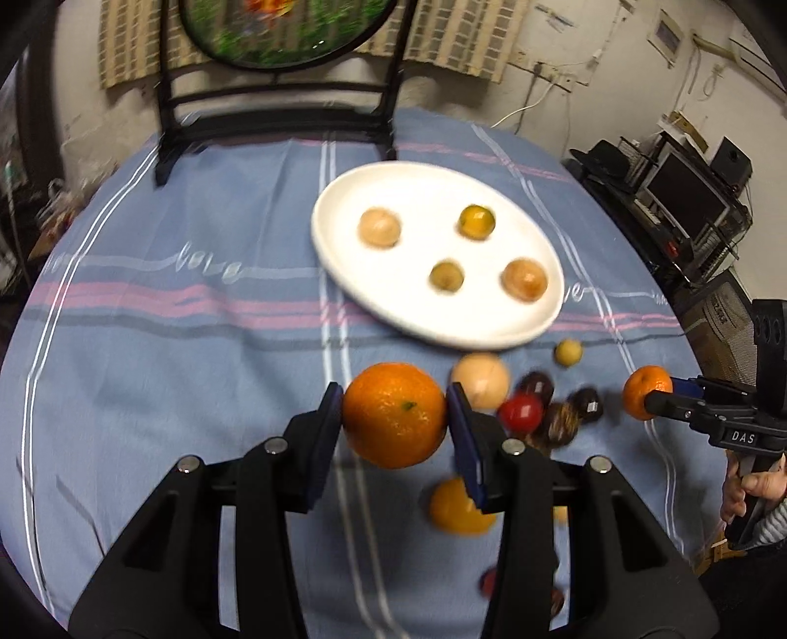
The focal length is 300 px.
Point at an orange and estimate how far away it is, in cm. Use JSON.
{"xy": [394, 407], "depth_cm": 10.5}
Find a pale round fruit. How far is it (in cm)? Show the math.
Pixel: (378, 227)
Opposite edges: (359, 221), (400, 234)
Apparent size = sqrt((400 - 359)^2 + (234 - 221)^2) = 43 px
Actual size ≈ 4.0 cm
Distance from the camera = focal length * actual size / apparent size = 300 * 4.0 / 43 = 27.9 cm
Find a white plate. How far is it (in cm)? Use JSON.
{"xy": [386, 280], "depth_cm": 26.0}
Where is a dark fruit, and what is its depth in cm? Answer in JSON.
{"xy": [536, 382], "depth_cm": 21.4}
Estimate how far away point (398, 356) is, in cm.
22.8
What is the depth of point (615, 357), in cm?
26.6
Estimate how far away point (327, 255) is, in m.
0.222
